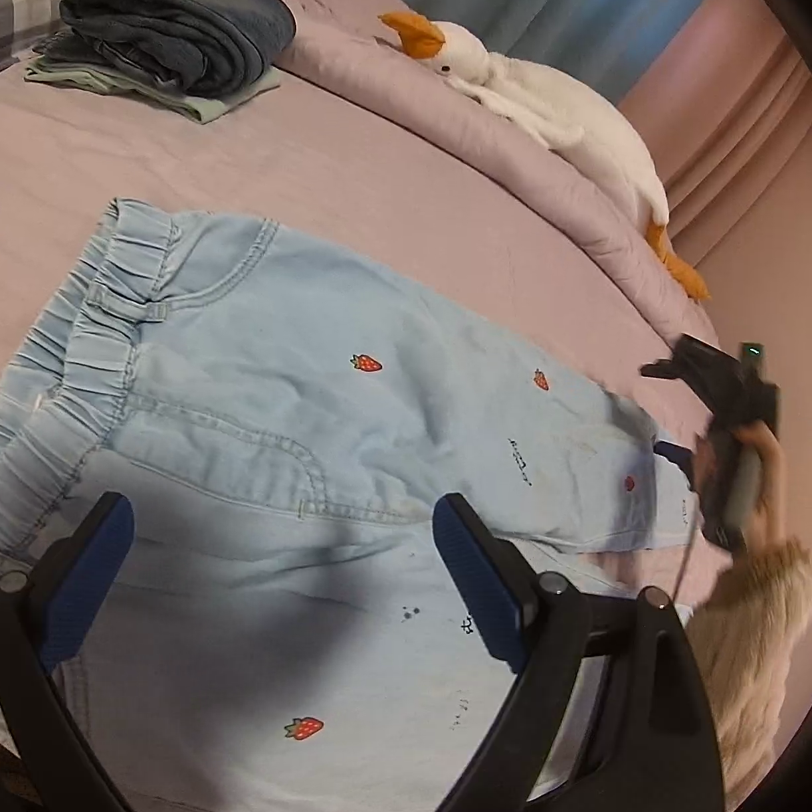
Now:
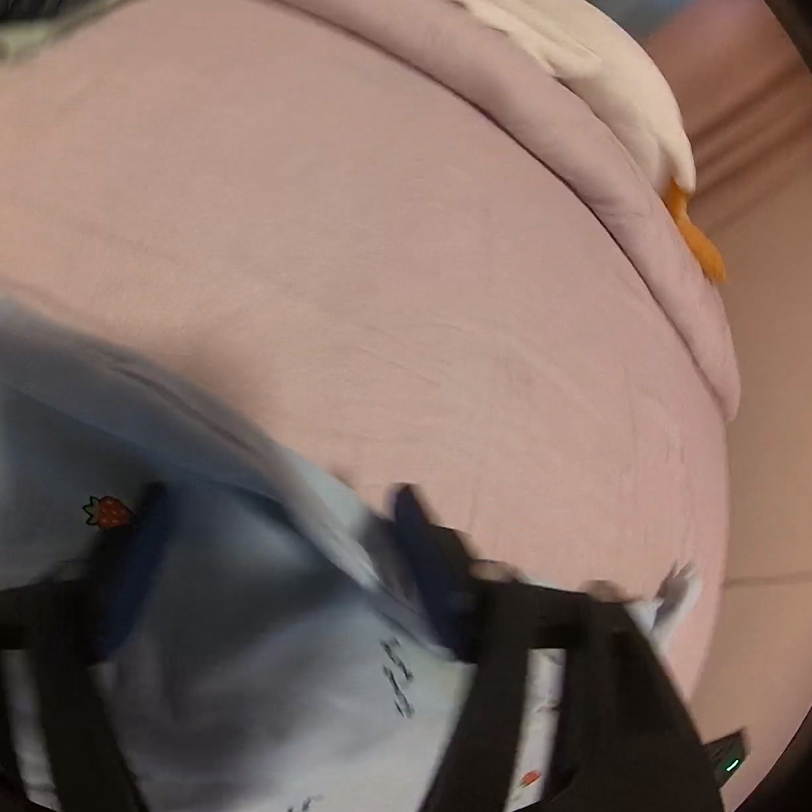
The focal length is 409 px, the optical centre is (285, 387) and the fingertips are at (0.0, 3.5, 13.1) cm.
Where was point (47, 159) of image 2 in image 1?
[269, 195]
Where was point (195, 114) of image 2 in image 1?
[344, 186]
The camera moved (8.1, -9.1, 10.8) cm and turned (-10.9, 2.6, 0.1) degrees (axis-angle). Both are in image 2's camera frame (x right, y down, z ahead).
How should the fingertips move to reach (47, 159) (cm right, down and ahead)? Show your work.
Same point in image 1: (269, 195)
Lens distortion: too large to triangulate
Estimated depth ~ 13.9 cm
Right of the camera ~ -10.7 cm
Down from the camera ~ -10.3 cm
From the fingertips = (right, down, depth) - fingertips = (-10.7, -10.3, 13.9) - (0.0, 3.5, 13.1) = (-10.7, -13.8, 0.8) cm
If I closed now, would that point be between the fingertips? no
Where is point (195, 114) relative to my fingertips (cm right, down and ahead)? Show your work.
Same point in image 1: (344, 186)
Lens distortion: too large to triangulate
Estimated depth ~ 17.4 cm
Right of the camera ~ -4.7 cm
Down from the camera ~ -14.2 cm
From the fingertips = (right, down, depth) - fingertips = (-4.7, -14.2, 17.4) - (0.0, 3.5, 13.1) = (-4.7, -17.7, 4.3) cm
If I closed now, would that point be between the fingertips? no
